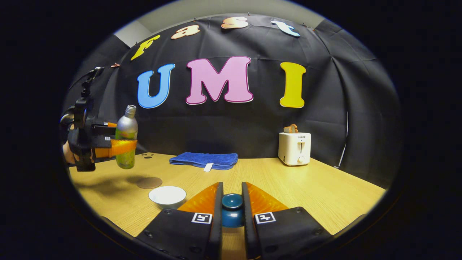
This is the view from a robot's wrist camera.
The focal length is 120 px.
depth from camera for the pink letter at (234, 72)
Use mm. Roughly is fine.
560 mm.
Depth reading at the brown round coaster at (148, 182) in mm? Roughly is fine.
288 mm.
